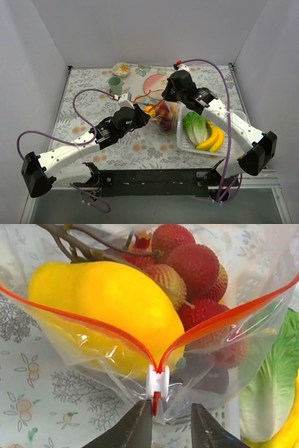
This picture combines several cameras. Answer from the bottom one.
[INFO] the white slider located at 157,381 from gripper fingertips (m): 0.015
